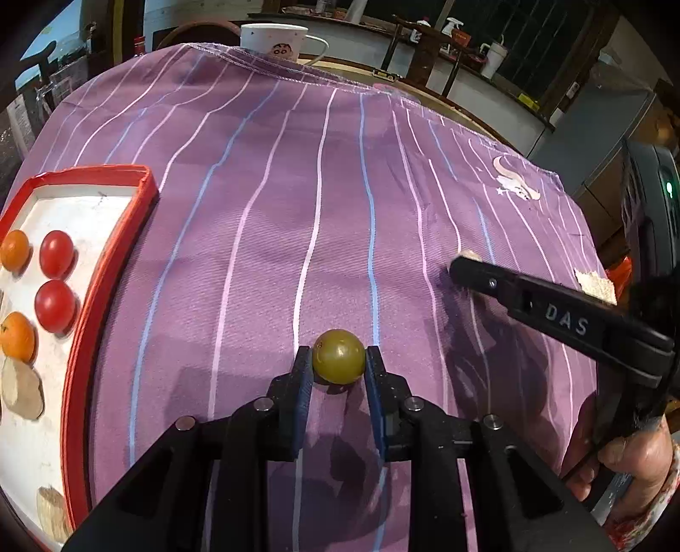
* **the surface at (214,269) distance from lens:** 14 cm
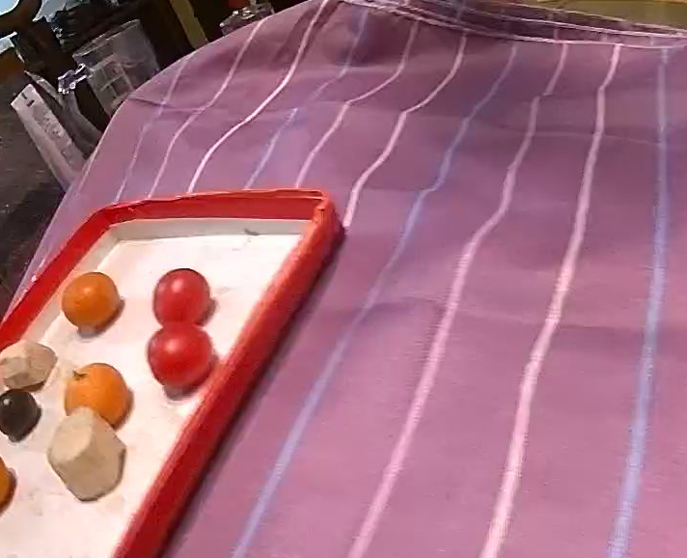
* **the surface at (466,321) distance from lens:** 25 cm
